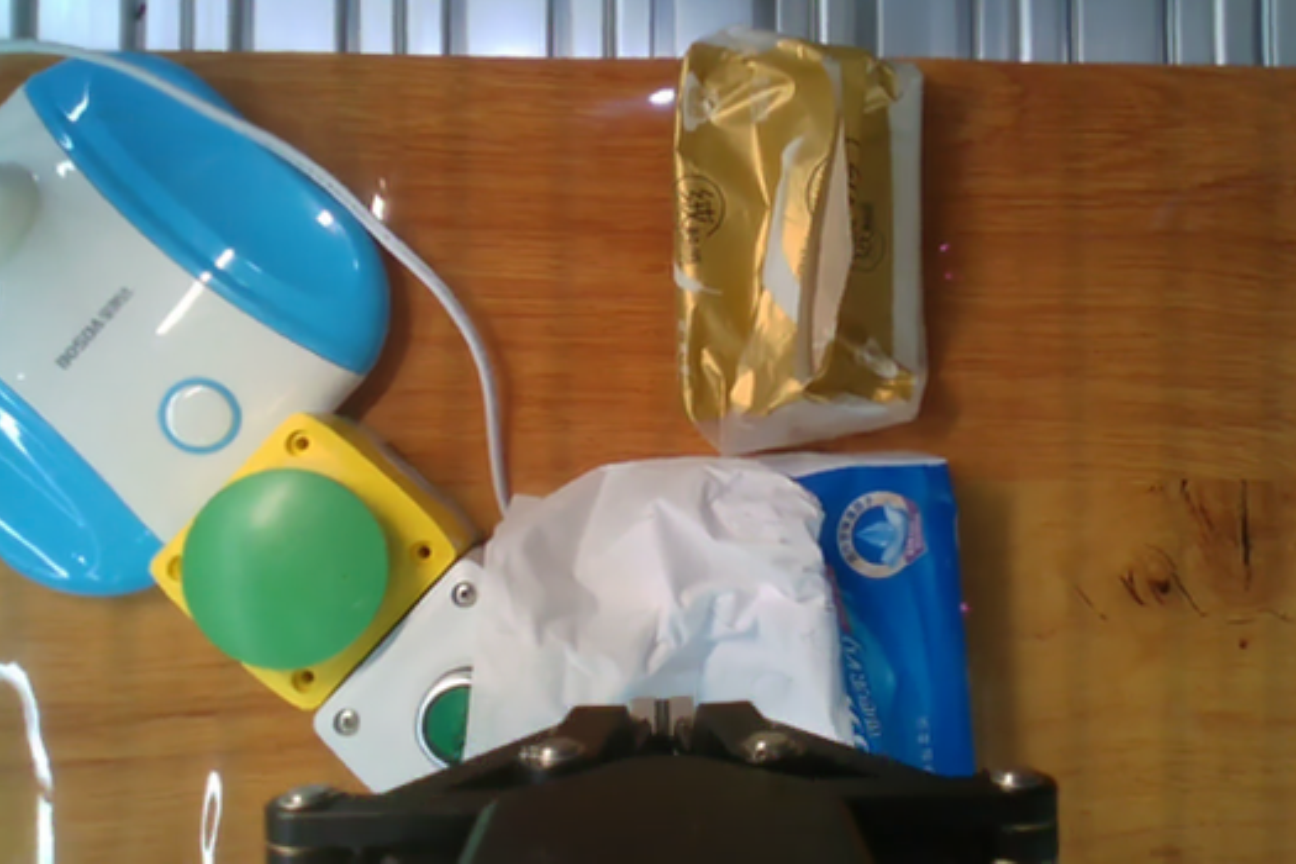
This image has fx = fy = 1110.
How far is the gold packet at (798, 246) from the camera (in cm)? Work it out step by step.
Actual size: about 14.1 cm
Endpoints: (796, 39), (801, 442)
Size in pixels = sqrt((801 - 796)^2 + (442 - 39)^2) = 403 px
Depth = focal length * actual size / size in pixels = 1110 * 14.1 / 403 = 38.8 cm
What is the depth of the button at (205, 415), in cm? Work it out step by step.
Actual size: about 2.6 cm
Endpoints: (161, 415), (240, 415)
Size in pixels = 240 - 161 = 79 px
Depth = focal length * actual size / size in pixels = 1110 * 2.6 / 79 = 36.5 cm
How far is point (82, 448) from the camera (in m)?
0.38
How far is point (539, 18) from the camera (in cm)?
43.1
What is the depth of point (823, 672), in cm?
36.5
